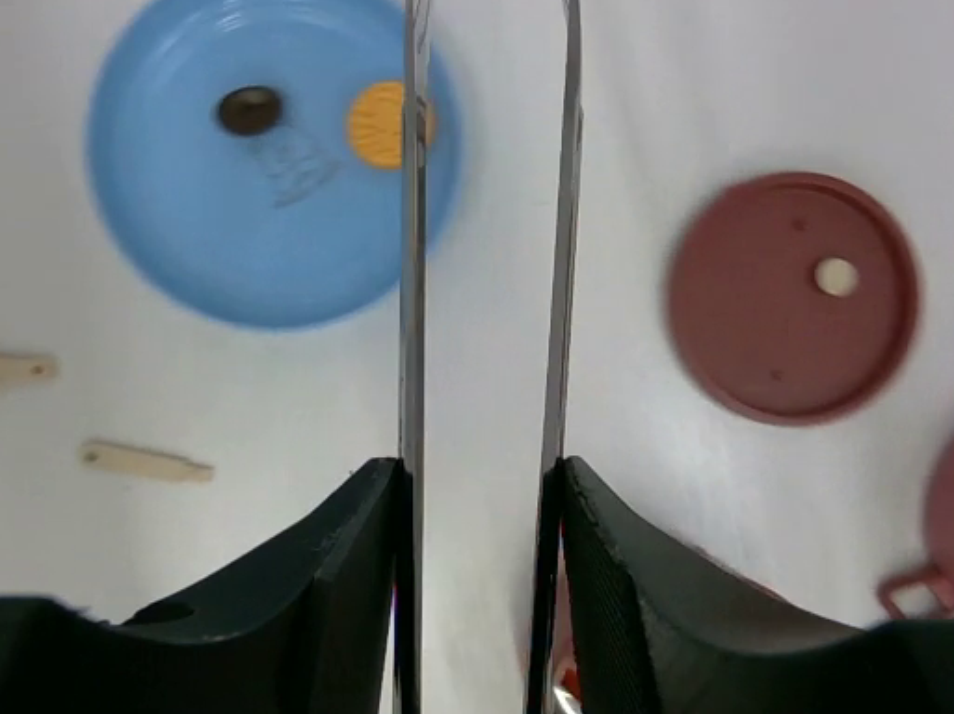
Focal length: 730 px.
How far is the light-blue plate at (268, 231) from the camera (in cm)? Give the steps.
Real size ≈ 13.7 cm
Edge pixels: (88, 142), (348, 144)
Size in pixels = √((348 - 88)² + (144 - 142)²) = 260 px
Distance from the camera = focal length · real size / size in pixels = 730 · 13.7 / 260 = 38.5 cm
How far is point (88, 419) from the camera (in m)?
0.407
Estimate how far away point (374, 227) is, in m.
0.407
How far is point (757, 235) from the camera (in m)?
0.418
